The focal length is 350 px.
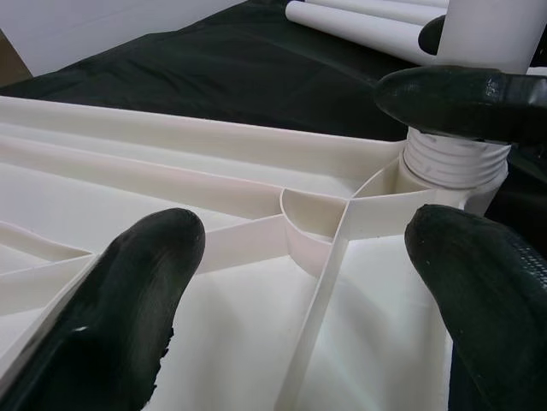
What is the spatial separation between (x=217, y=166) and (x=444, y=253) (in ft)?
0.634

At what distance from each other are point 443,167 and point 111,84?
379 millimetres

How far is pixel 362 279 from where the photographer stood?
0.553 feet

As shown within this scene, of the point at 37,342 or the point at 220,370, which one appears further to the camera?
the point at 220,370

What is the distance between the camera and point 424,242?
92 mm

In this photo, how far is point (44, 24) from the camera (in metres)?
0.408

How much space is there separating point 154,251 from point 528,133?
12.8cm

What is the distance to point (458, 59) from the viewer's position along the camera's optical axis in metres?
0.134

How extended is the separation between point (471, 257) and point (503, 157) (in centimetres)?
11.0

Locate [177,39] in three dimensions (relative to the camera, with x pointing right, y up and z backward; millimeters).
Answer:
(-140, 227, -470)

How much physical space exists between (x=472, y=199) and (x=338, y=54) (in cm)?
29.2

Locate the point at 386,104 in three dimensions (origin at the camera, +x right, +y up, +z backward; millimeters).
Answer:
(47, 44, -151)

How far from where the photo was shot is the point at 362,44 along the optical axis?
0.402m

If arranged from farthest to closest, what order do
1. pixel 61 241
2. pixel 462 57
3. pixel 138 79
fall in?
pixel 138 79 > pixel 61 241 > pixel 462 57

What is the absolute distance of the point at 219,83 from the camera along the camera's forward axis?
0.379 meters

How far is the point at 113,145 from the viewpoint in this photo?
0.913 feet

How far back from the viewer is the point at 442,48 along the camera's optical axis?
0.463 feet

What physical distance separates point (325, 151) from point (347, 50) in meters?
0.240

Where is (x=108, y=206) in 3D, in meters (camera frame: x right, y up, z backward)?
(-0.115, -0.001, -0.230)

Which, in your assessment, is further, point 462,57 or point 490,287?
point 462,57

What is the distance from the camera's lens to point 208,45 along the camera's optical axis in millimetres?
458

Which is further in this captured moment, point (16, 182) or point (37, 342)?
point (16, 182)

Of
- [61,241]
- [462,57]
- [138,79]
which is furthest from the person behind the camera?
[138,79]
